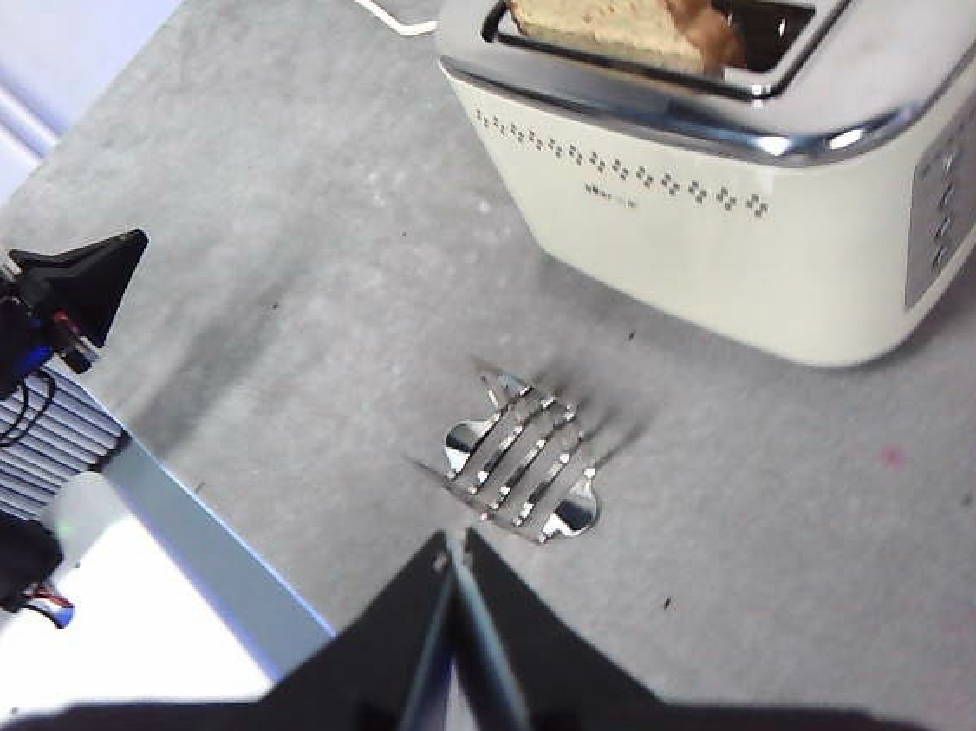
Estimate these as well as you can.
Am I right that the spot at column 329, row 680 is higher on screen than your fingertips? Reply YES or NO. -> NO.
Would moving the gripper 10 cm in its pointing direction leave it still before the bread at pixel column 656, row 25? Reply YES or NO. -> YES
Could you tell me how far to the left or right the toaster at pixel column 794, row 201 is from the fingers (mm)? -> About 131 mm right, I think.
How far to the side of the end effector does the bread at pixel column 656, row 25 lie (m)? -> Around 0.080 m right.
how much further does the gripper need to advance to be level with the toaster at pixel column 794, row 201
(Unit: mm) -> Looks like 208 mm.
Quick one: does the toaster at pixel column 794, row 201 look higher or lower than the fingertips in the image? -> The toaster at pixel column 794, row 201 is higher in the image.
